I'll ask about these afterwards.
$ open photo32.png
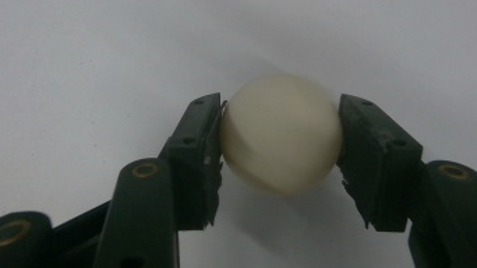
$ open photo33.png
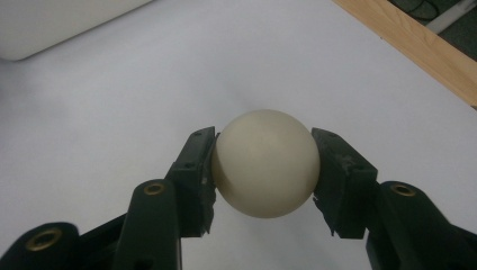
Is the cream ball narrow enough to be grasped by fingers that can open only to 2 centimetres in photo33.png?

No

